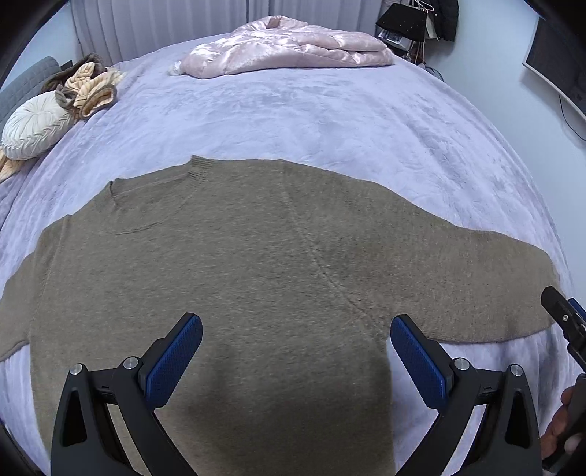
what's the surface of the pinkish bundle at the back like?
It's shiny and satin-like, with soft wrinkles and folds.
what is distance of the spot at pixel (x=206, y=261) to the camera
Approximately 0.175 m.
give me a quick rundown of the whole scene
A long-sleeved top is spread out flat on a bed with a pale lavender sheet. Black gripper fingers with blue pads reach in from the bottom, and more of the same kind of hardware is at the right edge next to a person's hand. Behind the top there's a shiny pink bundle of fabric, with a whitish cushion and some tan and brown cloth at the left.
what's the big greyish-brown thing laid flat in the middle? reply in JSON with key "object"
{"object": "long-sleeved top"}
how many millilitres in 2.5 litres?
2500 mL
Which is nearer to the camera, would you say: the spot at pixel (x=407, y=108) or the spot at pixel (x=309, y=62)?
The spot at pixel (x=407, y=108).
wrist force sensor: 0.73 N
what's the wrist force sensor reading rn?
The wrist force sensor reads 0.73 N.
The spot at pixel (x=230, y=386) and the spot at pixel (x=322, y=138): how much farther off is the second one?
Approximately 0.130 m.
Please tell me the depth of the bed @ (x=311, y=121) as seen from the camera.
Approximately 0.275 m.
